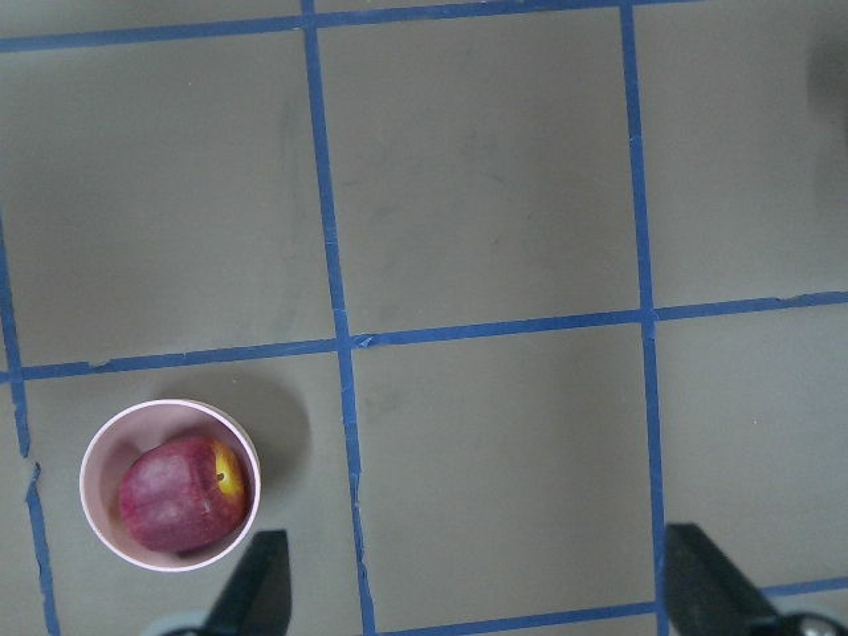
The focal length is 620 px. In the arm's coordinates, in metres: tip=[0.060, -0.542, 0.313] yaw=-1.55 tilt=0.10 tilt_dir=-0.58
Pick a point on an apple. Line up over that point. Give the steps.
Apple: at (183, 493)
Where the gripper would land: (422, 387)
Gap right in the picture ~ -0.160 m
Gap up in the picture ~ -0.058 m
Picture right, in the arm's axes = (cos(yaw), sin(yaw)) = (cos(-1.55), sin(-1.55)) = (0.021, -1.000)
Picture up, in the arm's axes = (-sin(yaw), cos(yaw)) = (1.000, 0.021)
Move = gap right * picture right + gap up * picture up = -0.160 * (0.021, -1.000) + (-0.058) * (1.000, 0.021) = (-0.061, 0.159) m
Target = tip + move = (0.060, -0.542) + (-0.061, 0.159) = (-0.001, -0.383) m
Length of the move = sqrt((-0.061)**2 + 0.159**2) = 0.170 m
Lined up before the move (within 0.02 m)? 0.170 >= 0.02, so no
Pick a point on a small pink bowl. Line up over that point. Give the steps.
Small pink bowl: at (142, 427)
Where the gripper would land: (422, 387)
Gap right in the picture ~ -0.205 m
Gap up in the picture ~ -0.022 m
Picture right, in the arm's axes = (cos(yaw), sin(yaw)) = (cos(-1.55), sin(-1.55)) = (0.021, -1.000)
Picture up, in the arm's axes = (-sin(yaw), cos(yaw)) = (1.000, 0.021)
Move = gap right * picture right + gap up * picture up = -0.205 * (0.021, -1.000) + (-0.022) * (1.000, 0.021) = (-0.026, 0.205) m
Target = tip + move = (0.060, -0.542) + (-0.026, 0.205) = (0.034, -0.337) m
Length of the move = sqrt((-0.026)**2 + 0.205**2) = 0.207 m
Lined up before the move (within 0.02 m)? 0.207 >= 0.02, so no
